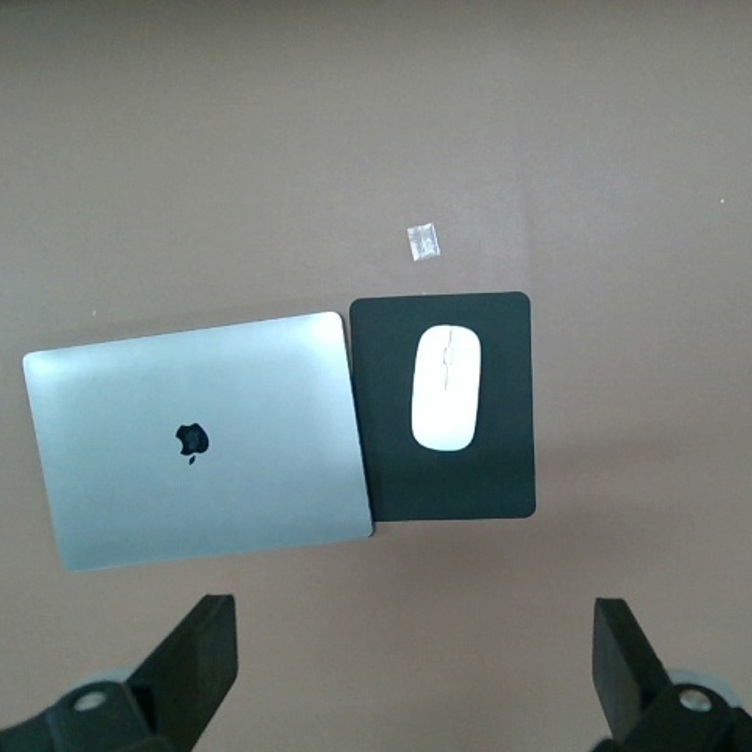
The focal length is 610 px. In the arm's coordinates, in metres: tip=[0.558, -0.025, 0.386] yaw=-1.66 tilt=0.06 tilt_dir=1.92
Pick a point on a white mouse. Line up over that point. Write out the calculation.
White mouse: pixel (447, 359)
Spot straight below the gripper: (467, 404)
Offset right in the image ≈ -0.017 m
Offset up in the image ≈ 0.041 m
Image right, in the arm's axes = (cos(yaw), sin(yaw)) = (cos(-1.66), sin(-1.66)) = (-0.089, -0.996)
Image up, in the arm's axes = (-sin(yaw), cos(yaw)) = (0.996, -0.089)
Move = offset right × image right + offset up × image up = -0.017 × (-0.089, -0.996) + 0.041 × (0.996, -0.089) = (0.042, 0.013) m
Target = tip + move = (0.558, -0.025) + (0.042, 0.013) = (0.600, -0.012) m
Length of the move = √(0.042² + 0.013²) = 0.044 m
Lined up to begin with (within 0.02 m)? 0.044 ≥ 0.02, so no
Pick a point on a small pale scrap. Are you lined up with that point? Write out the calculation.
Small pale scrap: pixel (423, 242)
Spot straight below the gripper: (467, 404)
Offset right in the image ≈ -0.036 m
Offset up in the image ≈ 0.144 m
Image right, in the arm's axes = (cos(yaw), sin(yaw)) = (cos(-1.66), sin(-1.66)) = (-0.089, -0.996)
Image up, in the arm's axes = (-sin(yaw), cos(yaw)) = (0.996, -0.089)
Move = offset right × image right + offset up × image up = -0.036 × (-0.089, -0.996) + 0.144 × (0.996, -0.089) = (0.147, 0.023) m
Target = tip + move = (0.558, -0.025) + (0.147, 0.023) = (0.705, -0.002) m
Length of the move = √(0.147² + 0.023²) = 0.149 m
Lined up (within 0.02 m)? 0.149 ≥ 0.02, so no
